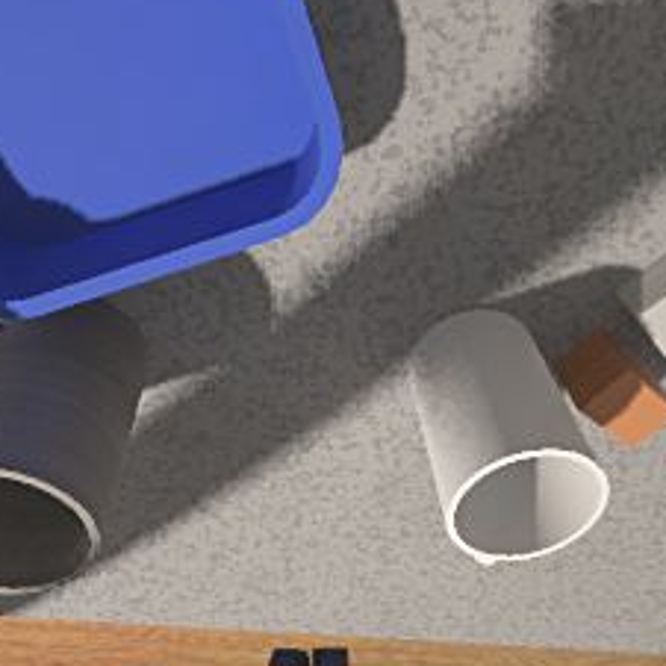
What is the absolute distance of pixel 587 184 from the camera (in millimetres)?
275

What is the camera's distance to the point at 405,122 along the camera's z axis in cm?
25.9

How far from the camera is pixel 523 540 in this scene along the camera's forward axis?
0.264m

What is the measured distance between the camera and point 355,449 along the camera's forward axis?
13.84 inches

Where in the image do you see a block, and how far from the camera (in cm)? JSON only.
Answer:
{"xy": [614, 390], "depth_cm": 28.9}

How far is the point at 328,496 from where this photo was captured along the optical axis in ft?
1.218

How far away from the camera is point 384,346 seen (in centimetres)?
31.5

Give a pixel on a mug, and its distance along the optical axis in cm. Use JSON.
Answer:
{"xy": [16, 425], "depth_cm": 21.7}

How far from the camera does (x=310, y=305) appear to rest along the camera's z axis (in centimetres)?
30.0
